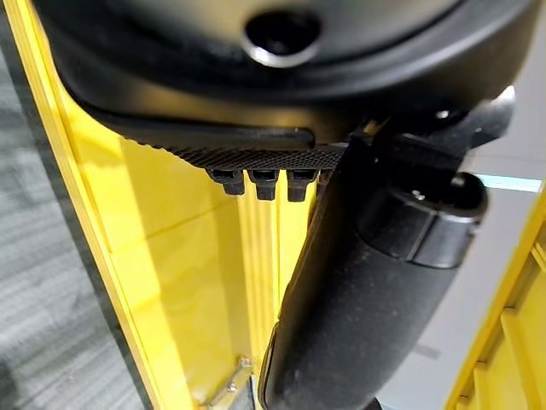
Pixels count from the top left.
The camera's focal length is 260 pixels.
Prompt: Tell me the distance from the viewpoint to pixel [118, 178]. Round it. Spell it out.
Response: Fifty-two centimetres

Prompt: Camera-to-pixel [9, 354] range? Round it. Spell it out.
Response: Fifty-six centimetres

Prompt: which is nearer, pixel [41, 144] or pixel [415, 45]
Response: Pixel [415, 45]

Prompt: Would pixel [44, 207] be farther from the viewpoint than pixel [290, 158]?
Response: Yes

